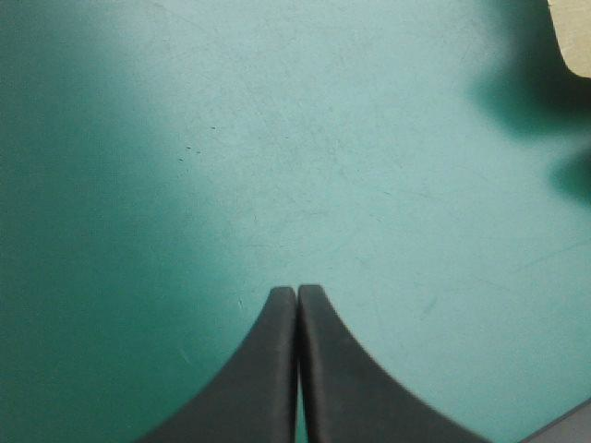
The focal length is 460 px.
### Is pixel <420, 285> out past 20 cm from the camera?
Yes

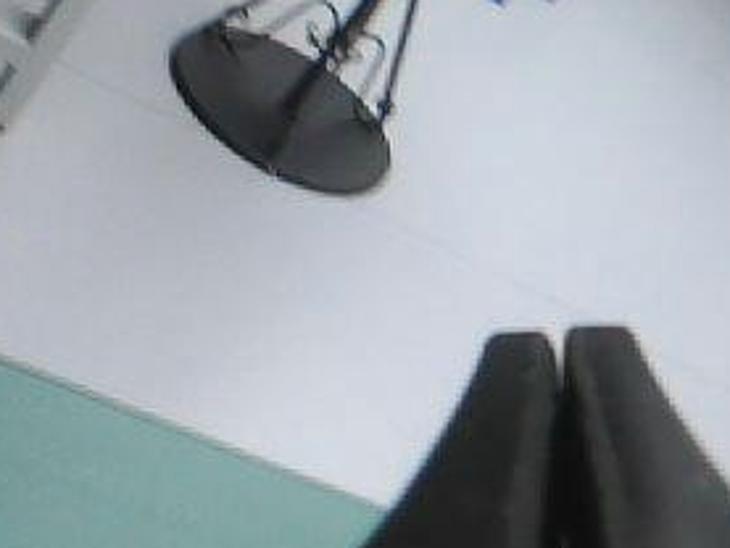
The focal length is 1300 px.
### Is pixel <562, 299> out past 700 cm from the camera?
No

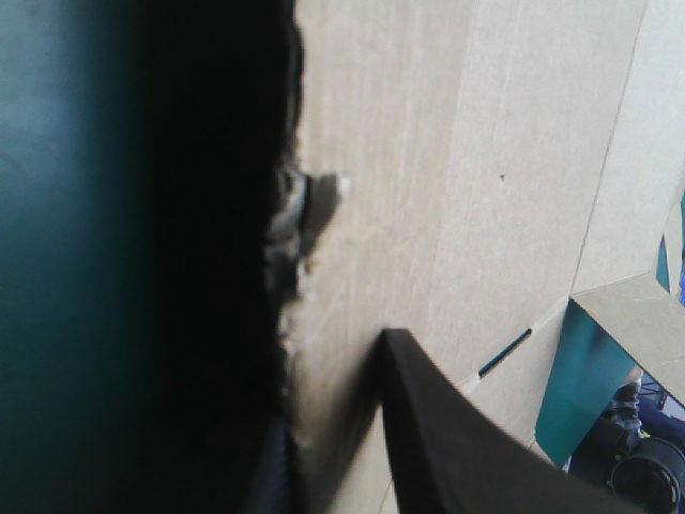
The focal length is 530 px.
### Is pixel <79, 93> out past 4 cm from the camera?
Yes

